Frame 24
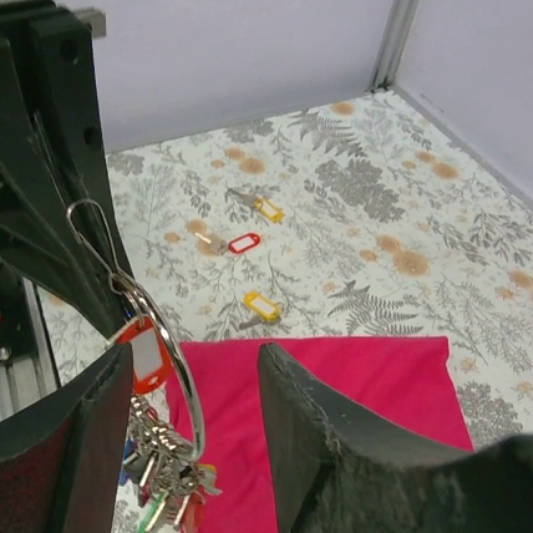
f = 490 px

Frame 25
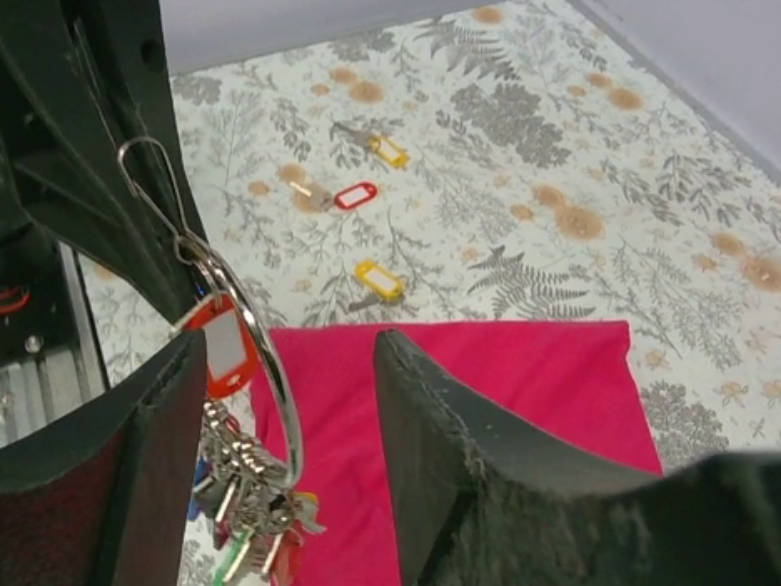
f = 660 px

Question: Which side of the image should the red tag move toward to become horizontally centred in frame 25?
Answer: Right.

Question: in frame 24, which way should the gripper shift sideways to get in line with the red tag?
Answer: Left.

